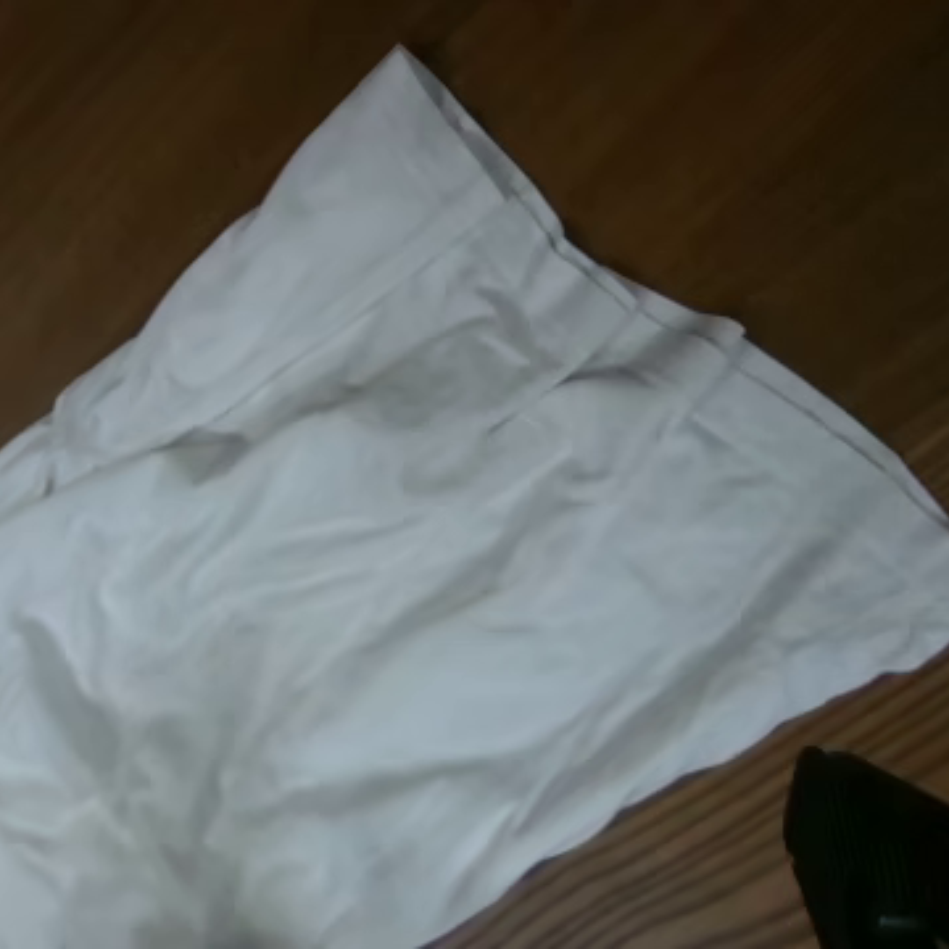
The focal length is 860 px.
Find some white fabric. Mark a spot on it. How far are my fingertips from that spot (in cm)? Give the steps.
Where the fingertips would meet: at (393, 785), depth ≈ 9.5 cm
White fabric: at (436, 544), depth ≈ 39.6 cm
Forward = object depth - fingertip depth = 39.6 - 9.5 = 30.1 cm
Right of the fingertips ≈ 1.9 cm
Down from the fingertips ≈ -0.1 cm
Straight-line distance = sqrt(forward^2 + right^2 + down^2) = sqrt(30.1^2 + 1.9^2 + (-0.1)^2) = 30.2 cm
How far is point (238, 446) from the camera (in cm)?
42.5
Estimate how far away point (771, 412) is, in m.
0.35
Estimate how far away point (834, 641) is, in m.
0.34
